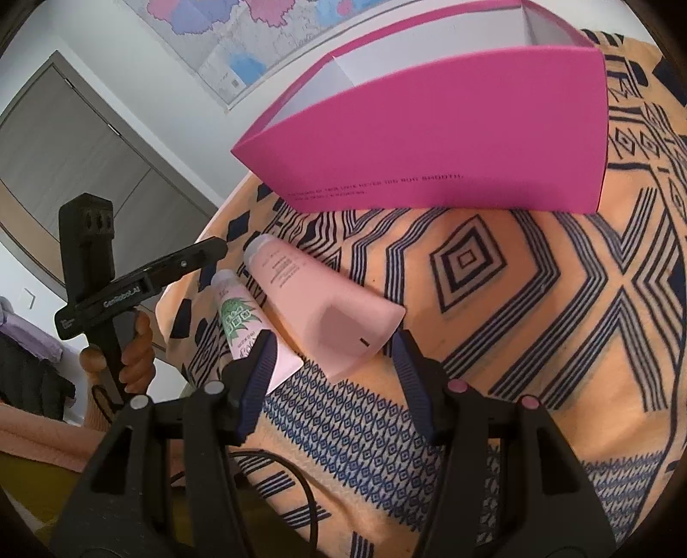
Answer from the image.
How much more distant than pixel <203, 371> is pixel <242, 229>? A rough figure will do.
125 mm.
How much more distant than pixel <212, 480> is pixel <340, 398>? A rough figure will do.
104 mm.
Say the depth of pixel <363, 436>. A rough figure will do.
122 mm.
